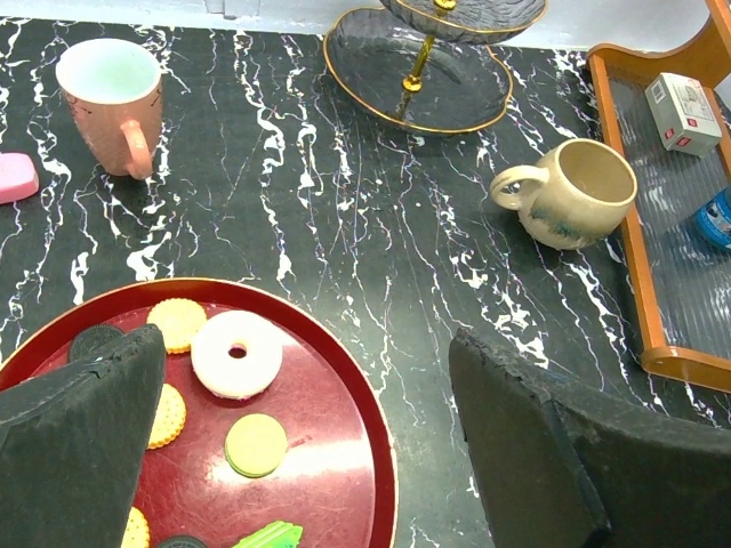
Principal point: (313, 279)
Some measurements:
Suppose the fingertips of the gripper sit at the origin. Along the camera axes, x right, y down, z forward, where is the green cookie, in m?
(-0.039, 0.104, 0.213)
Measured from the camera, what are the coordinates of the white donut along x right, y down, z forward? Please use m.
(-0.061, 0.060, 0.395)
